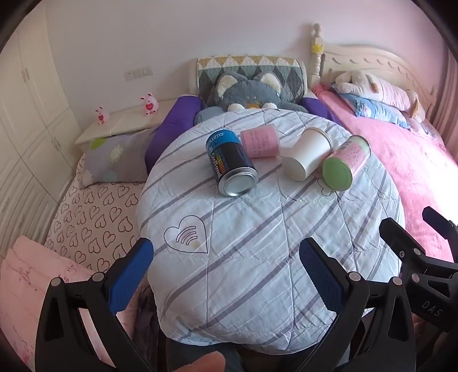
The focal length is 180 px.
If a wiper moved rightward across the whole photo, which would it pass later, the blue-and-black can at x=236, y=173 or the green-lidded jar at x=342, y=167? The green-lidded jar
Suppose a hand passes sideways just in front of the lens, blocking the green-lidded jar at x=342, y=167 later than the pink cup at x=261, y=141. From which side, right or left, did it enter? Left
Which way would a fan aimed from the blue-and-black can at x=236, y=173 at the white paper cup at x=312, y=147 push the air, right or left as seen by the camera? Right
